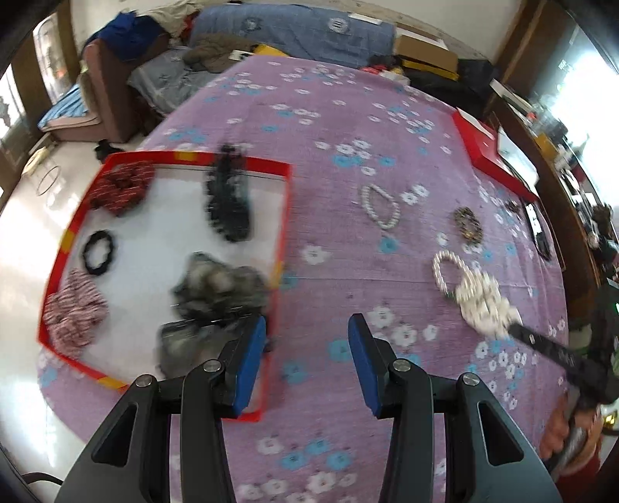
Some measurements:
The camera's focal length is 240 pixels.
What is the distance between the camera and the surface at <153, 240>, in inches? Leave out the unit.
8.4

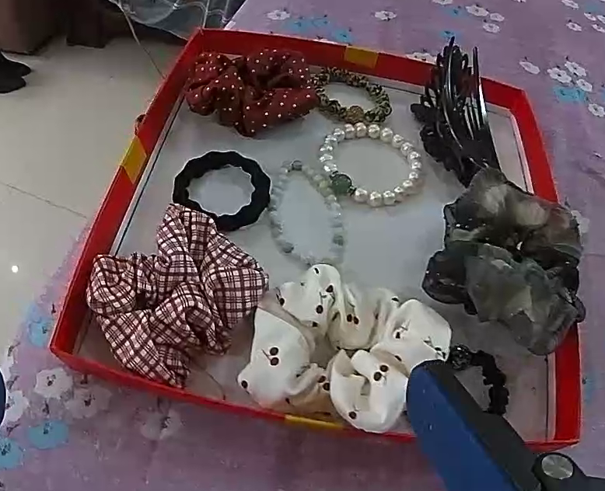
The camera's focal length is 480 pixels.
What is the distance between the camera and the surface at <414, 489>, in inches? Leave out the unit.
8.1

